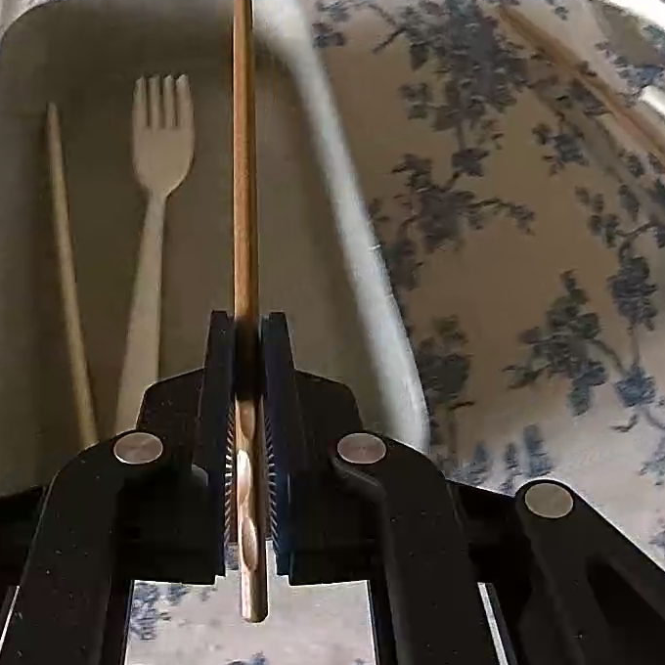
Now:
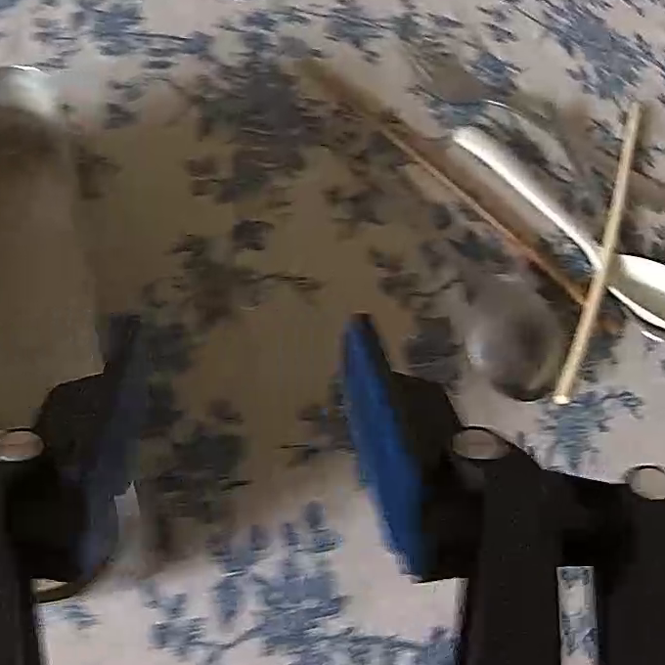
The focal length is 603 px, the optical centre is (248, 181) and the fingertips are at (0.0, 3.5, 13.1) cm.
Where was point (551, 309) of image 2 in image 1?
out of view
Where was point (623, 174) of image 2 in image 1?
out of view
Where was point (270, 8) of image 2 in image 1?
out of view
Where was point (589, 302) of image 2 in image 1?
out of view
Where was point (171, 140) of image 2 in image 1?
[384, 64]
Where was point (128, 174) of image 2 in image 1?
[344, 92]
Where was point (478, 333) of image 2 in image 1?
out of view
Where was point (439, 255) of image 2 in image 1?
[635, 200]
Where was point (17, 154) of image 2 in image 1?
[219, 62]
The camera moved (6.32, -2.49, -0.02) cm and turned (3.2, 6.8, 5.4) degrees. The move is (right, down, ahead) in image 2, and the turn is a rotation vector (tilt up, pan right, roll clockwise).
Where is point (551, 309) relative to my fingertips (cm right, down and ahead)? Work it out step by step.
Match in image 1: out of view, so can't triangulate
Depth by eye ≈ 23.1 cm
Right of the camera ≈ 12.9 cm
Down from the camera ≈ 5.5 cm
From the fingertips = (right, down, depth) − fingertips = (12.9, 5.5, 23.1) − (0.0, 3.5, 13.1) = (12.9, 2.0, 10.0) cm
Would closing now pinch that exact spot? no
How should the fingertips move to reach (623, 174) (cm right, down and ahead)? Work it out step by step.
Match in image 1: out of view, so can't triangulate
Depth by eye ≈ 26.5 cm
Right of the camera ≈ 19.1 cm
Down from the camera ≈ -0.4 cm
From the fingertips = (right, down, depth) − fingertips = (19.1, -0.4, 26.5) − (0.0, 3.5, 13.1) = (19.1, -3.9, 13.4) cm
Would closing now pinch that exact spot? no
